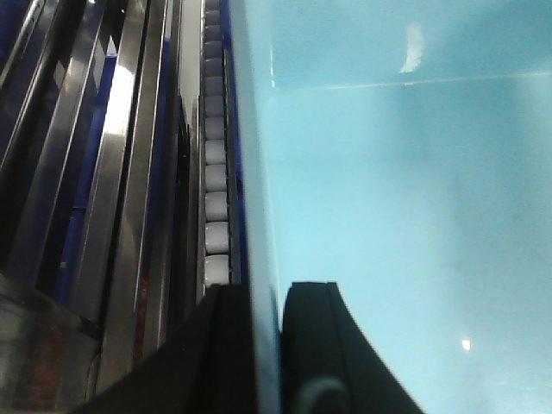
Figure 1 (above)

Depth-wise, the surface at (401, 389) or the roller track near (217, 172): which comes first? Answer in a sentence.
Pretty sure it's the surface at (401, 389).

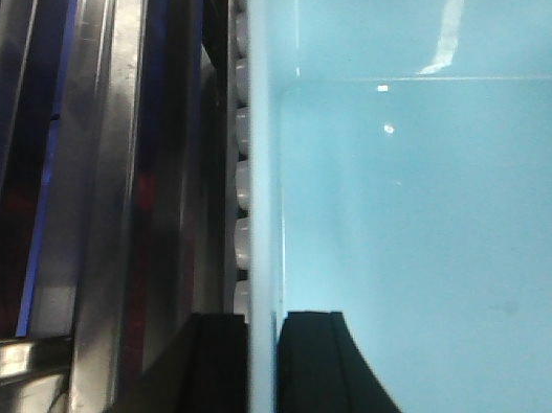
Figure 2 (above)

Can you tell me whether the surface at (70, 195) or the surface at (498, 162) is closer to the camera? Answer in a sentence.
I'd say the surface at (498, 162).

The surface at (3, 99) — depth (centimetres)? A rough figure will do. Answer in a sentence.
It's about 29 centimetres away.

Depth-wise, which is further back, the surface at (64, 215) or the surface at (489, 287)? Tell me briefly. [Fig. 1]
The surface at (64, 215).

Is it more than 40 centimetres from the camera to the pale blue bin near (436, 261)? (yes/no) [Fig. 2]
No

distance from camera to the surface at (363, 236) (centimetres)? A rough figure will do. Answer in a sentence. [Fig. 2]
The depth is 21 centimetres.

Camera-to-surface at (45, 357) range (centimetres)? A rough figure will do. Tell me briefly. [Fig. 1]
Close to 23 centimetres.

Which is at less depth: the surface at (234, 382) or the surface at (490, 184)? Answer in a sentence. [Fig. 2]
The surface at (234, 382) is closer to the camera.

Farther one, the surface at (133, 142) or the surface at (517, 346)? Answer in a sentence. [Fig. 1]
The surface at (133, 142) is farther.

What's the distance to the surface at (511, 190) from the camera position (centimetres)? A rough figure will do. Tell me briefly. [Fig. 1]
Around 20 centimetres.

